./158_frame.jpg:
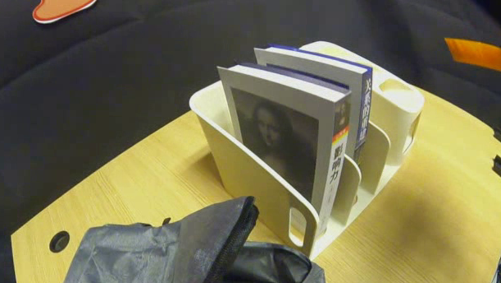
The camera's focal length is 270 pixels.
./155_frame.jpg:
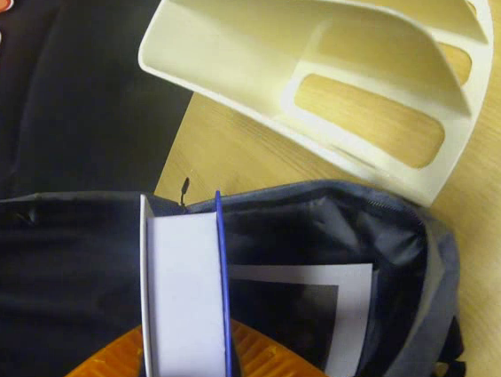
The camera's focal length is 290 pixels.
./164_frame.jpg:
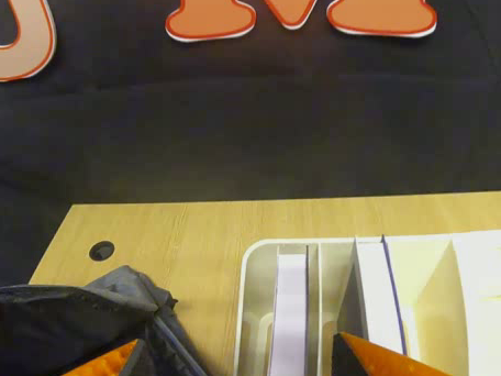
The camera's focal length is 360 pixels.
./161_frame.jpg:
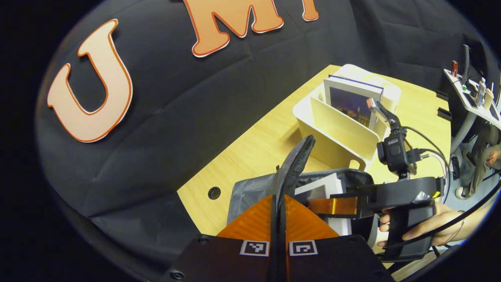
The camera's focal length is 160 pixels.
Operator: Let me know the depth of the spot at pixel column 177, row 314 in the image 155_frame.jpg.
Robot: 10.8 cm.
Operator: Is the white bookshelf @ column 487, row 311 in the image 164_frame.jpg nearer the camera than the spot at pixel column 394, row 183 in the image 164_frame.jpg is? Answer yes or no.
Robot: Yes.
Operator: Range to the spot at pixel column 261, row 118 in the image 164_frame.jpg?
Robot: 56.4 cm.
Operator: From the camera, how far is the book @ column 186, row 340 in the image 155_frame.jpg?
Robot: 10.2 cm.
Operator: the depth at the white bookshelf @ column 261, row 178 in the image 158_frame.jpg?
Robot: 32.2 cm.
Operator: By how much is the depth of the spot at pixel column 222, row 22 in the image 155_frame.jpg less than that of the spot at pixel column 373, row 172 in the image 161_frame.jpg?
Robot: 11.3 cm.
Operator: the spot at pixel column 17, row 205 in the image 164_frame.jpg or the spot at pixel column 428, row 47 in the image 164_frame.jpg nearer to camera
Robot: The spot at pixel column 428, row 47 in the image 164_frame.jpg.
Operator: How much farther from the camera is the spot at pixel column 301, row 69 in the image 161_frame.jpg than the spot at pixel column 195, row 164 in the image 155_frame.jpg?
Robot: 15.1 cm.
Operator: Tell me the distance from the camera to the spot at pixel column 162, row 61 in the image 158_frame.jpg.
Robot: 54.2 cm.
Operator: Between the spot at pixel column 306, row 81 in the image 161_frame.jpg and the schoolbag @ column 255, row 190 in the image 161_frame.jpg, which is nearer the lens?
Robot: The schoolbag @ column 255, row 190 in the image 161_frame.jpg.
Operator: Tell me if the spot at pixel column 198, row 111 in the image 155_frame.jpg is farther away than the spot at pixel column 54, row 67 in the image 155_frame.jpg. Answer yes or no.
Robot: Yes.
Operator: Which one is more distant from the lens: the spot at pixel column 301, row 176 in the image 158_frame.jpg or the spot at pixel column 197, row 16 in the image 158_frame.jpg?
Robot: The spot at pixel column 197, row 16 in the image 158_frame.jpg.
